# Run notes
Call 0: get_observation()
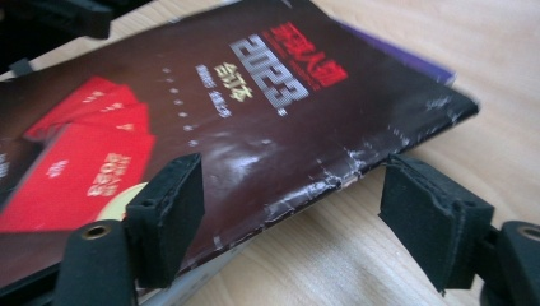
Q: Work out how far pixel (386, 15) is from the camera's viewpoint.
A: 0.253 m
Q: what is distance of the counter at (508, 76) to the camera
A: 0.184 m
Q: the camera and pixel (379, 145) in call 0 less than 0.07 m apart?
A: no
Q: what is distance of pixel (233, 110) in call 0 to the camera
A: 0.159 m
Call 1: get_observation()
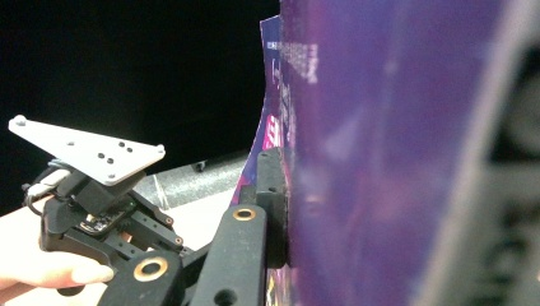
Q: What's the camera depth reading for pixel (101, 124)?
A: 1.119 m
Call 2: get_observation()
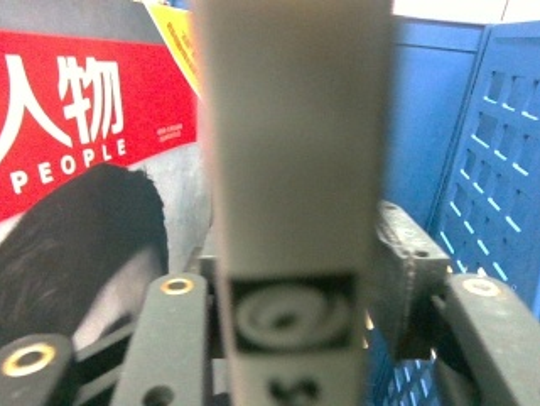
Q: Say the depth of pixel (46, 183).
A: 0.114 m
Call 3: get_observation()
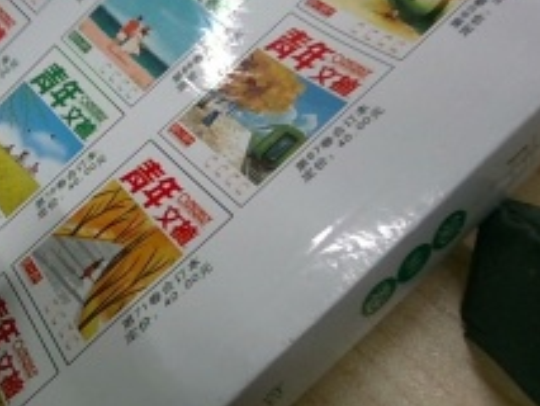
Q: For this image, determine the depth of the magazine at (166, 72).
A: 0.098 m
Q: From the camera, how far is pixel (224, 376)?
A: 0.076 m
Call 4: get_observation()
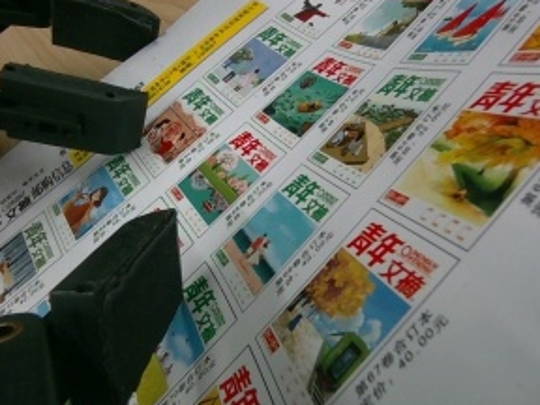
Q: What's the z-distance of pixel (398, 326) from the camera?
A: 0.069 m
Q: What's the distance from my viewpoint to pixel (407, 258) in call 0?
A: 0.130 m
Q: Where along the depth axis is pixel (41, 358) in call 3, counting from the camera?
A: 0.083 m
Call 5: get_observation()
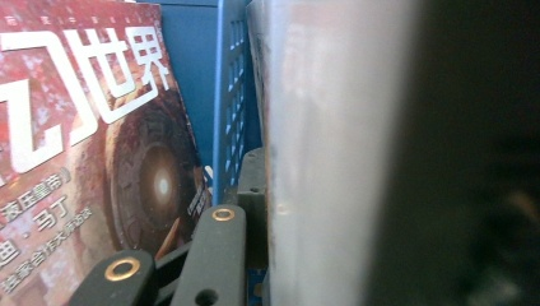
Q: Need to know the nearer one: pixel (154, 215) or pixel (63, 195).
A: pixel (63, 195)
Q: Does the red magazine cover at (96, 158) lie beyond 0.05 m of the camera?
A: yes
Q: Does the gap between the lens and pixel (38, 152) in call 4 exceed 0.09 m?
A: yes
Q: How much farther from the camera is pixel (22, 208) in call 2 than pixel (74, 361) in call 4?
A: 0.043 m
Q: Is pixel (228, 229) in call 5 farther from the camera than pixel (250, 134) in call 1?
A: no
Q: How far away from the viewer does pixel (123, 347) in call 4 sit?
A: 0.067 m
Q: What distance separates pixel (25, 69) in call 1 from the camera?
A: 0.903 m
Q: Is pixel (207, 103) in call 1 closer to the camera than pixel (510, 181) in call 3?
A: no
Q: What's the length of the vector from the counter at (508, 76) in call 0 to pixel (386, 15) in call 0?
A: 0.115 m
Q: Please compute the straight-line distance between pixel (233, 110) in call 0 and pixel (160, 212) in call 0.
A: 0.101 m
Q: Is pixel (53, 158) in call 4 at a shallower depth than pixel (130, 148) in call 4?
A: no
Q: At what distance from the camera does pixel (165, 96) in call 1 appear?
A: 1.206 m
